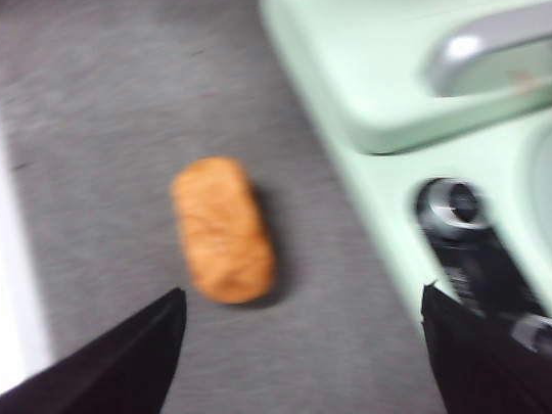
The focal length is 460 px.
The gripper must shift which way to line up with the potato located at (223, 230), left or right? From what I can see, left.
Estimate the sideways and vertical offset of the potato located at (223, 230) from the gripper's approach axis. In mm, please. Shift 48 mm to the left and 47 mm down.
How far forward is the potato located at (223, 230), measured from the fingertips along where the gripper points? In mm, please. The potato located at (223, 230) is 140 mm ahead.
